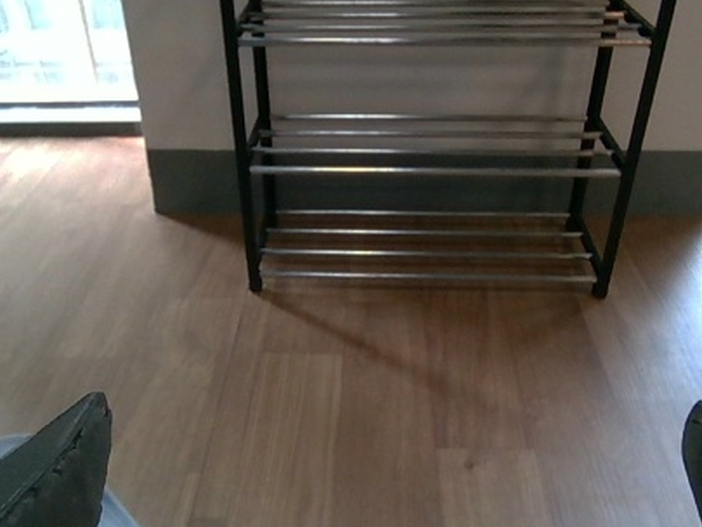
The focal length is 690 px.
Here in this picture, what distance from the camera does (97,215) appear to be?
1172mm

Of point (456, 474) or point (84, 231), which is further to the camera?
point (84, 231)

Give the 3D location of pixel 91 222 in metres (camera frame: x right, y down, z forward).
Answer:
(-0.438, -0.069, 1.155)

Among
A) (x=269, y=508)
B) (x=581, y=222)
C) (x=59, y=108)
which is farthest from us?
(x=59, y=108)

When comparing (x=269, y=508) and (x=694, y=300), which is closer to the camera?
(x=269, y=508)

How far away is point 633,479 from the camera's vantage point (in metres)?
0.714

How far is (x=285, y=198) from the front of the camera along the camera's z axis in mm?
1186

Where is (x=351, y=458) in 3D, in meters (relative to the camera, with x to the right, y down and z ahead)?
(0.000, 0.208, 0.738)

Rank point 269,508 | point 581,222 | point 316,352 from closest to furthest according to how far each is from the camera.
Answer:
point 269,508, point 316,352, point 581,222

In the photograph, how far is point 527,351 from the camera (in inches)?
34.58

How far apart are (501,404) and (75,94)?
1.163 m

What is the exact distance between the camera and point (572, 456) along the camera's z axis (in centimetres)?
73.7

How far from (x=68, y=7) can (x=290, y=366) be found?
99.6cm

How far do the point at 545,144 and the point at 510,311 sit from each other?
0.317m

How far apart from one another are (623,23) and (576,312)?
398 mm

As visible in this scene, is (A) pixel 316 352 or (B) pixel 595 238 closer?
(A) pixel 316 352

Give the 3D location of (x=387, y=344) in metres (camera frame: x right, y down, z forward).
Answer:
(0.047, 0.103, 0.890)

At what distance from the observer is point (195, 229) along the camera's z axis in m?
1.133

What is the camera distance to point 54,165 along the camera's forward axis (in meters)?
1.333

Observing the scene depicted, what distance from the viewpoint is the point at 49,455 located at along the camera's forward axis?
81 mm

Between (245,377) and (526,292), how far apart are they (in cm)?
41.7

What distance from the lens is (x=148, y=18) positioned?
1.030 meters

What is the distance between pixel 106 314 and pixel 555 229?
71.5 cm
